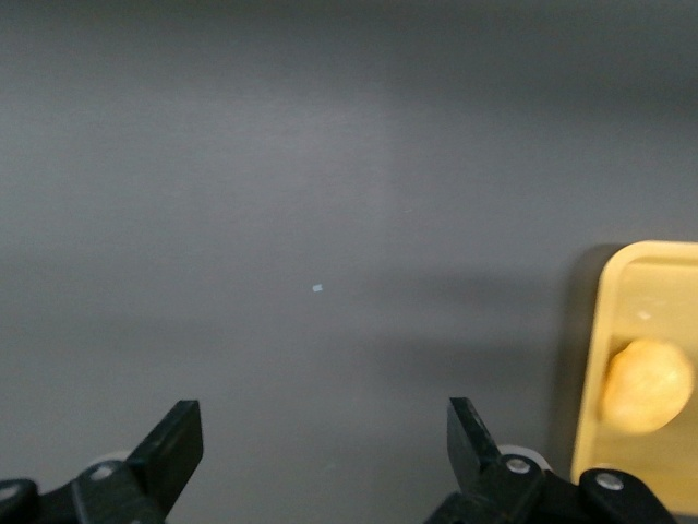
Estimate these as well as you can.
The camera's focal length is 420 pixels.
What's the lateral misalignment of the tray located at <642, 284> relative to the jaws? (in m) Right 0.288 meters.
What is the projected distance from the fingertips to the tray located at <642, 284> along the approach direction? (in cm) 24.0 centimeters.
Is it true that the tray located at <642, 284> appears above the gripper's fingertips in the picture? Yes.
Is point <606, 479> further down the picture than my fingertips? Yes.
